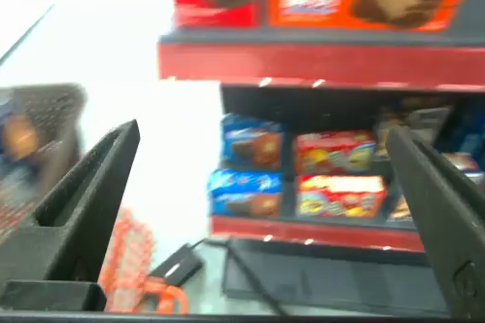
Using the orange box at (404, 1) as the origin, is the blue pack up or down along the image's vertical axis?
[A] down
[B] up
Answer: [A] down
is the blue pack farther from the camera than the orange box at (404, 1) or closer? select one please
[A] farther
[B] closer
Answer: [A] farther
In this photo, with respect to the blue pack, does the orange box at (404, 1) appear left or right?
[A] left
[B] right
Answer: [B] right
